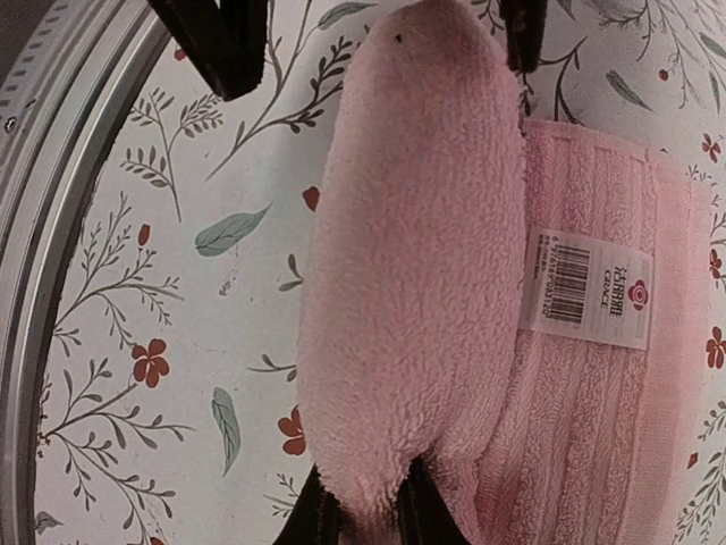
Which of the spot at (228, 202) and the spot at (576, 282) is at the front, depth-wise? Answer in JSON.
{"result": "spot at (576, 282)"}
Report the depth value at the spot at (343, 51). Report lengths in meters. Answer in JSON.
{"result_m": 0.141}
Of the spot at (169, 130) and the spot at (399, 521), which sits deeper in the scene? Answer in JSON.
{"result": "spot at (169, 130)"}
